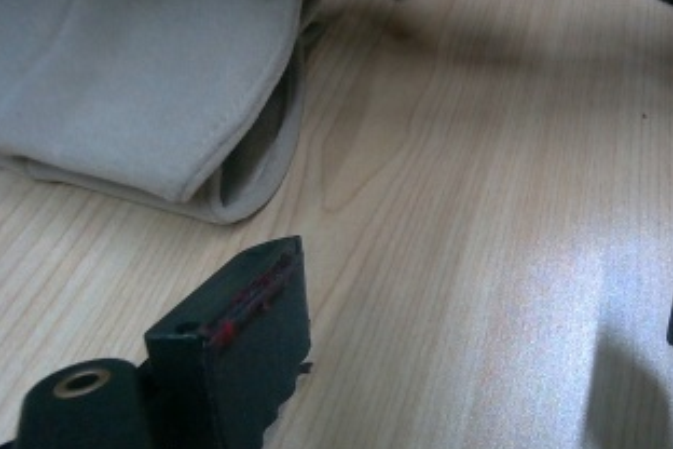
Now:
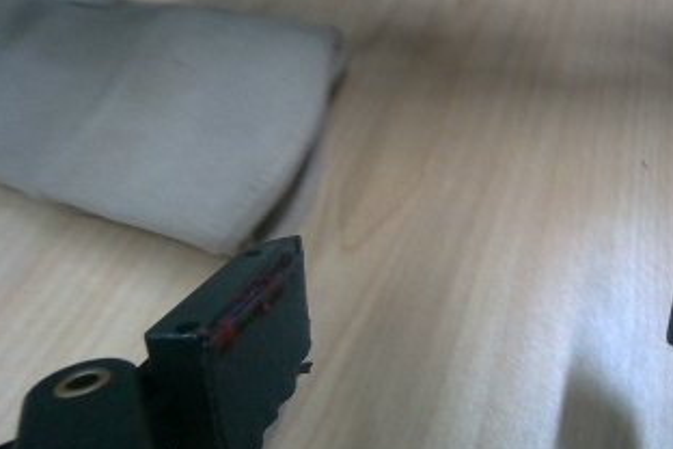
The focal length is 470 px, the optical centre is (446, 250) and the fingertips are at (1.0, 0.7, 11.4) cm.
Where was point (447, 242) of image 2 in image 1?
[436, 202]
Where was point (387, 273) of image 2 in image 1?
[372, 234]
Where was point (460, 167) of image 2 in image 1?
[447, 124]
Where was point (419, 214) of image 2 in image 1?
[405, 173]
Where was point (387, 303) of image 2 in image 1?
[372, 267]
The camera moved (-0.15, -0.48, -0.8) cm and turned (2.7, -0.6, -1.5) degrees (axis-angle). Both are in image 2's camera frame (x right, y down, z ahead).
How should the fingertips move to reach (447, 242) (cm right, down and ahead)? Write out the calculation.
In image 1: (436, 202)
Lens distortion: small
Without the rotation = (436, 202) rotated by (-2.7, 0.6, 1.5) degrees = (442, 224)
Shift in y = 224 - 242 = -18 px
Pixels from centre = 224 - 250 = -26 px
Depth = (focal length · move down - pixels from centre · move ahead) / shift = (470 · (-0.48) - (-26) · (-0.8)) / (-18) = (-225.6 - 20.8) / (-18) = -246.4 / (-18) = 13.7 cm
Right of the camera = (x - centre x) · depth / focal length = (447 - 446) · 13.7 / 470 = 0.0 cm
Down from the camera = (y - centre y) · depth / focal length = (242 - 250) · 13.7 / 470 = -0.2 cm
From the fingertips = (right, down, depth) - fingertips = (0.0, -0.2, 13.7) - (1.0, 0.7, 11.4) = (-1.0, -0.9, 2.3) cm
Between the fingers? no
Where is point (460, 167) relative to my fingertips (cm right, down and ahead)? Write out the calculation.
In image 1: (447, 124)
Lens distortion: small
Without the rotation = (447, 124) rotated by (-2.7, 0.6, 1.5) degrees = (455, 148)
Shift in y = 148 - 167 = -19 px
Pixels from centre = 148 - 250 = -102 px
Depth = (focal length · move down - pixels from centre · move ahead) / shift = (470 · (-0.48) - (-102) · (-0.8)) / (-19) = (-225.6 - 81.6) / (-19) = -307.2 / (-19) = 16.2 cm
Right of the camera = (x - centre x) · depth / focal length = (460 - 446) · 16.2 / 470 = 0.5 cm
Down from the camera = (y - centre y) · depth / focal length = (167 - 250) · 16.2 / 470 = -2.9 cm
From the fingertips = (right, down, depth) - fingertips = (0.5, -2.9, 16.2) - (1.0, 0.7, 11.4) = (-0.5, -3.6, 4.8) cm
Between the fingers? no
